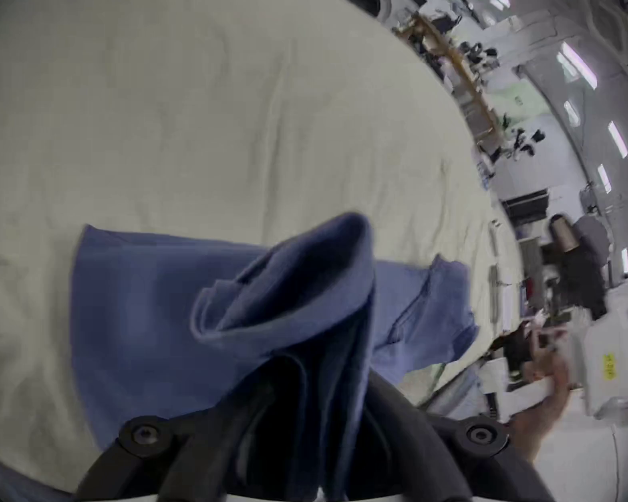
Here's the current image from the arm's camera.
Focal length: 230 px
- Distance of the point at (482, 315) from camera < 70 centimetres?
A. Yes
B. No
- A
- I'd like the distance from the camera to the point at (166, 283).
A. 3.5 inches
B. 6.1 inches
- A
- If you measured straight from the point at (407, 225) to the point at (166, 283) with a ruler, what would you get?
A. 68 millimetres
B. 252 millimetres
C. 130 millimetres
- B
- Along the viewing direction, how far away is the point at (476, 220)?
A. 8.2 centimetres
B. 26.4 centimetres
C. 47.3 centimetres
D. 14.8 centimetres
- C
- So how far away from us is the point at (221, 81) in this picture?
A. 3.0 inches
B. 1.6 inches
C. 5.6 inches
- C
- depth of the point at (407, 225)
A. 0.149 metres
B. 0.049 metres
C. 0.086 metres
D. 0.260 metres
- D
